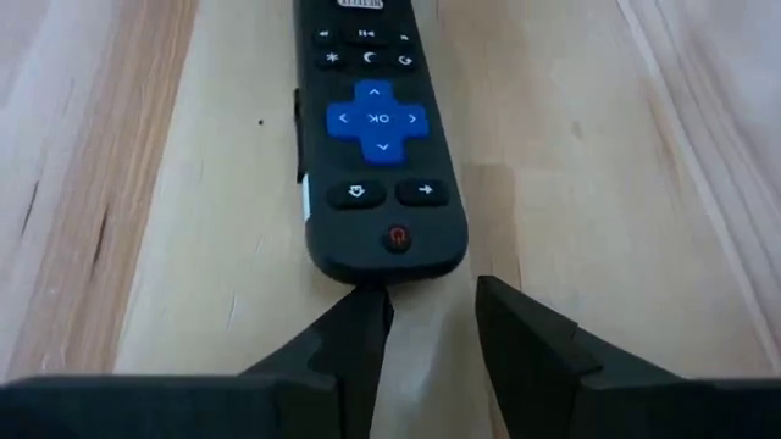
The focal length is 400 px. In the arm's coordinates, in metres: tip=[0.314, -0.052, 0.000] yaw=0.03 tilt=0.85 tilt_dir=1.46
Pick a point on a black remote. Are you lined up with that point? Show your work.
Black remote: pixel (383, 209)
Spot straight below the gripper: (430, 293)
Gap right in the image: about -0.016 m
Gap up in the image: about 0.014 m
Image right, in the arm's axes = (cos(yaw), sin(yaw)) = (cos(0.03), sin(0.03)) = (1.000, 0.030)
Image up, in the arm's axes = (-sin(yaw), cos(yaw)) = (-0.030, 1.000)
Move = gap right * image right + gap up * image up = -0.016 * (1.000, 0.030) + 0.014 * (-0.030, 1.000) = (-0.016, 0.014) m
New position = tip + move = (0.314, -0.052) + (-0.016, 0.014) = (0.298, -0.038) m
Length of the move = sqrt((-0.016)^2 + 0.014^2) = 0.021 m
Lined up (within 0.02 m)? 0.021 >= 0.02, so no
